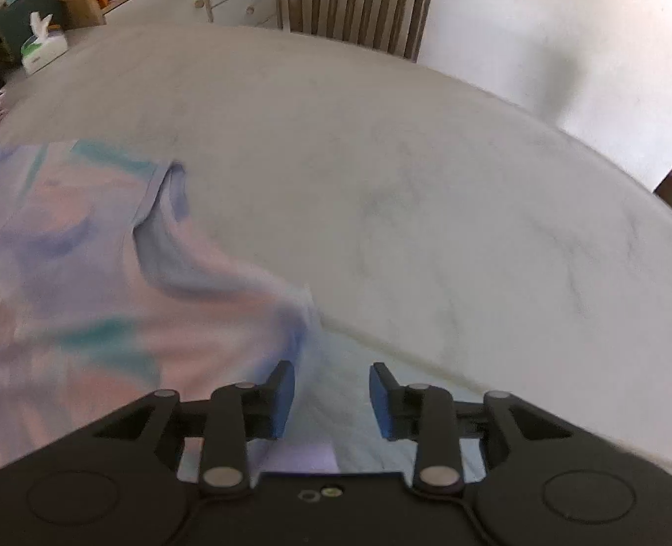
### How far into the scene is the spot at pixel [641, 295], counting from the camera? Answer in a sentence.
The spot at pixel [641, 295] appears at a camera distance of 22.8 centimeters.

### Which has more distance from the camera: the spot at pixel [161, 355] or the spot at pixel [503, 195]? Answer in a sentence.
Measured from the camera, the farther of the spot at pixel [503, 195] and the spot at pixel [161, 355] is the spot at pixel [503, 195].

### For this image, determine the depth of the spot at pixel [364, 293]. Answer in a sentence.
Measured from the camera, the spot at pixel [364, 293] is 22.5 centimeters away.

